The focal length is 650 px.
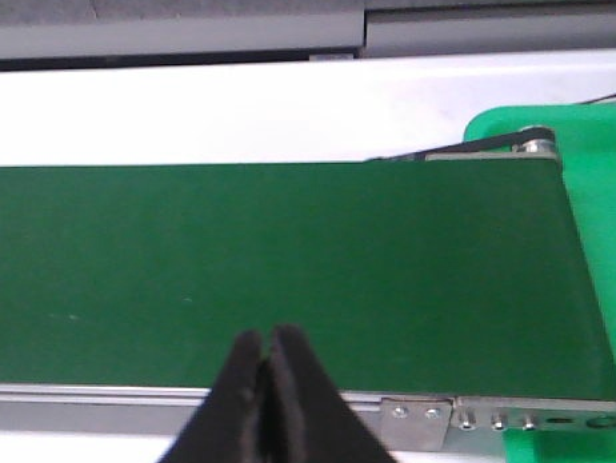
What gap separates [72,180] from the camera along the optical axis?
40.6cm

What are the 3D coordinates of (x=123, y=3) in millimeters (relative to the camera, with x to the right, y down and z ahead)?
(-147, -181, 507)

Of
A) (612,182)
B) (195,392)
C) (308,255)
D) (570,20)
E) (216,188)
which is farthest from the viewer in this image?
(570,20)

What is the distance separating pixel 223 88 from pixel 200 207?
19.1 centimetres

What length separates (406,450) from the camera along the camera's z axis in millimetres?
372

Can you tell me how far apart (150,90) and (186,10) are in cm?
7.7

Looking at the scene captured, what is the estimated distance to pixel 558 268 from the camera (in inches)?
14.02

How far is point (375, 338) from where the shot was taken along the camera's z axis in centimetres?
33.7

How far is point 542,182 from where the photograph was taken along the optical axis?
1.279 feet

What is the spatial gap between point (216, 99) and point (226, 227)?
195mm

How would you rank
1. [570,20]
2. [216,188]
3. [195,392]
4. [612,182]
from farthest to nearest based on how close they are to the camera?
[570,20] → [612,182] → [216,188] → [195,392]

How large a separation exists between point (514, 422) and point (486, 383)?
0.02m

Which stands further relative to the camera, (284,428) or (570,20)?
(570,20)

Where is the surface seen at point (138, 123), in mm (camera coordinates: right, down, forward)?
(-139, -88, 527)

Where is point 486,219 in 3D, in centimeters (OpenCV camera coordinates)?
(9.9, -0.7, 37.6)

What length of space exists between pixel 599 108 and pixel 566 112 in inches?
0.89

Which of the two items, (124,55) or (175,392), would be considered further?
(124,55)

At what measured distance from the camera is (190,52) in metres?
0.56

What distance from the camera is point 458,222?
0.38 m

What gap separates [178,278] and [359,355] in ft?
0.35

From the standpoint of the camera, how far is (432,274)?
35.7 cm

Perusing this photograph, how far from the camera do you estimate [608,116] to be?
0.47 metres

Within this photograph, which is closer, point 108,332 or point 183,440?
point 183,440
